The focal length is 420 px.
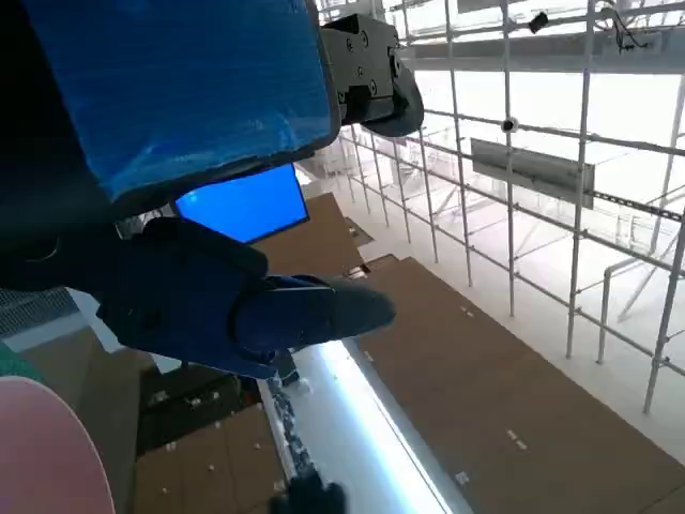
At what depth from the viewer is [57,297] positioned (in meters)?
0.997

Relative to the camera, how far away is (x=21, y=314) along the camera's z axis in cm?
98.4

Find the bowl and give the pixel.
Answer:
(44,454)
